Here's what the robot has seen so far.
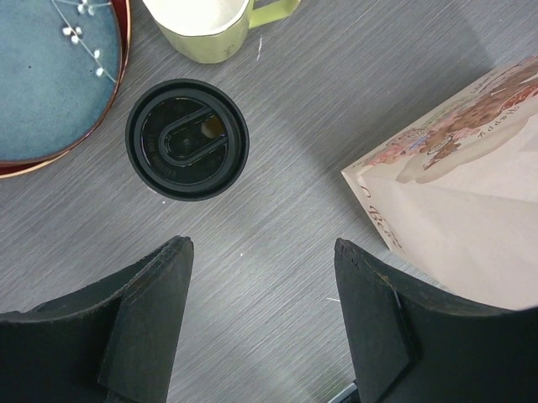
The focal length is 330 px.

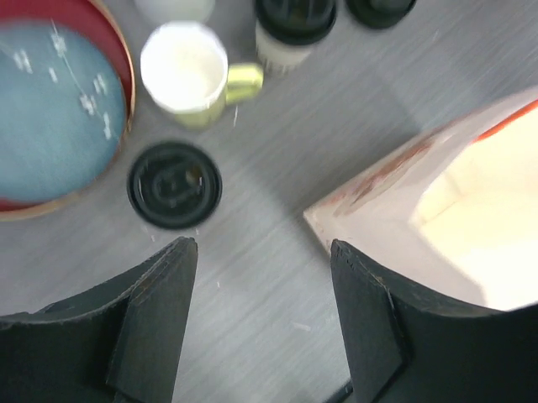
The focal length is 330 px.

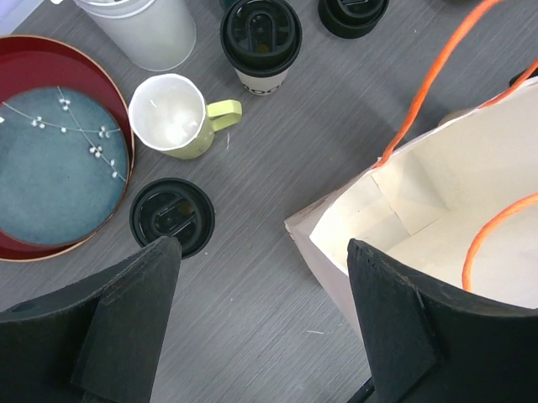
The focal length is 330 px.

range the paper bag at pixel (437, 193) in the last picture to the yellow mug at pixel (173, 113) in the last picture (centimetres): 37
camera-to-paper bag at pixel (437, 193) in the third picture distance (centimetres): 46
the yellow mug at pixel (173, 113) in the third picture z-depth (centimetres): 37
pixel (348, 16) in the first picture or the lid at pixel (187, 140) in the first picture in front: lid at pixel (187, 140) in the first picture
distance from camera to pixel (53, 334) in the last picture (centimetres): 6
